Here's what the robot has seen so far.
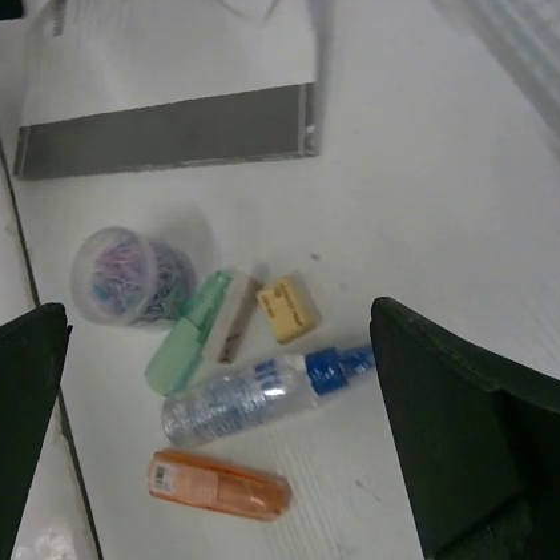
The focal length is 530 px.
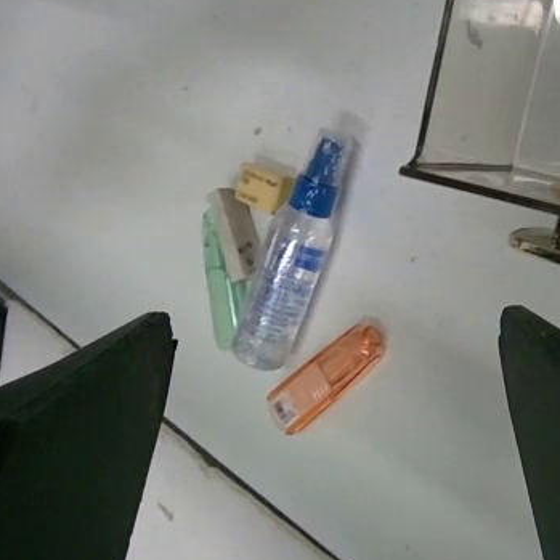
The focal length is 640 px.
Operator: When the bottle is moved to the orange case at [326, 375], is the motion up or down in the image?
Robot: down
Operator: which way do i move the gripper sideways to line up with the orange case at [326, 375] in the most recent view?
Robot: left
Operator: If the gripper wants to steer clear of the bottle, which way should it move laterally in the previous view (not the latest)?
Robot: left
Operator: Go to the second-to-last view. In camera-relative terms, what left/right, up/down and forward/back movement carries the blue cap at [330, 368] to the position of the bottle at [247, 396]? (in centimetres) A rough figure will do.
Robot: 4 centimetres left, 2 centimetres down, 1 centimetre forward
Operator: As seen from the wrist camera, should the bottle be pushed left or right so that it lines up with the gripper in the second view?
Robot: right
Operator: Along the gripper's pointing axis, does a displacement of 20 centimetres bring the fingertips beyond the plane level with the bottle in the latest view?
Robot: yes
